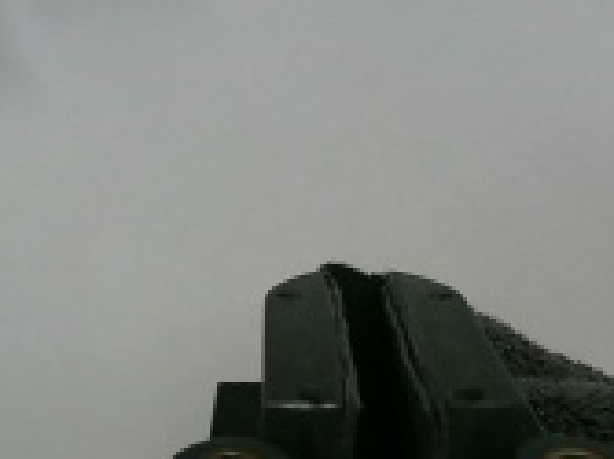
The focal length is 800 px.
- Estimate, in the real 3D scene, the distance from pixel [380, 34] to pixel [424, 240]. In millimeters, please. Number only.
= 74
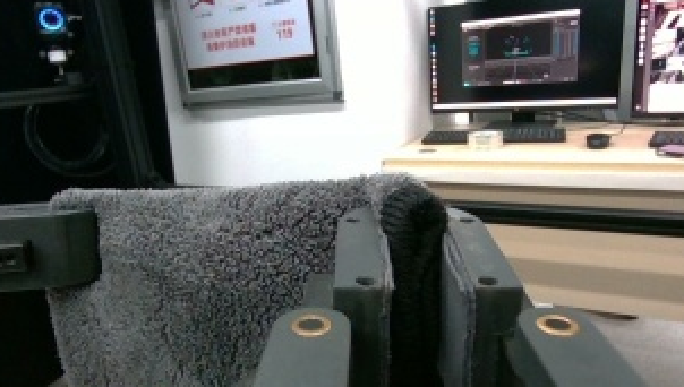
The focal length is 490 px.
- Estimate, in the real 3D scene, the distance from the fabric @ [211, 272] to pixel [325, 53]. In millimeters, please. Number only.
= 1352
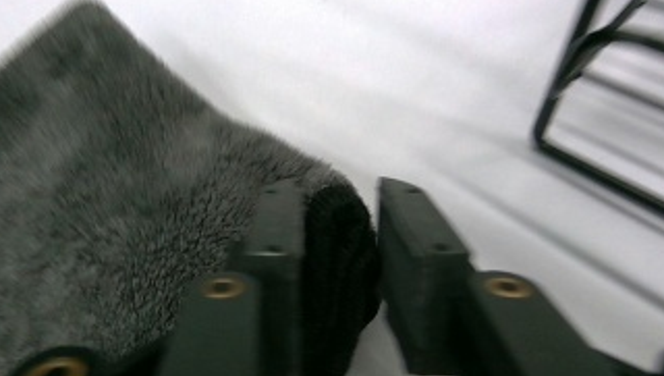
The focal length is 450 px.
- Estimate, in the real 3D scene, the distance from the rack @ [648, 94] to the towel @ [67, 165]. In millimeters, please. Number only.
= 183
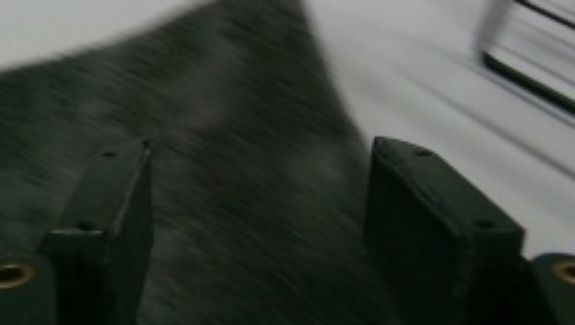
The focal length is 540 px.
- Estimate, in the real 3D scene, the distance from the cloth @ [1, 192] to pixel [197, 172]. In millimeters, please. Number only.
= 68
